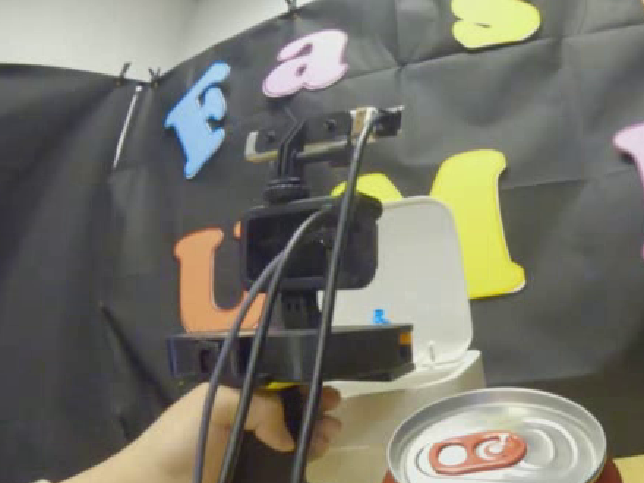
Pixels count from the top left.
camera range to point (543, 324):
693mm
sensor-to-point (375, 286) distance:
506mm
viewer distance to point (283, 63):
1152mm
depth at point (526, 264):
733mm
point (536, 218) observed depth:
740mm
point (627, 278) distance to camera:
627mm
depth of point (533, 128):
783mm
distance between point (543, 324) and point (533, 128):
409mm
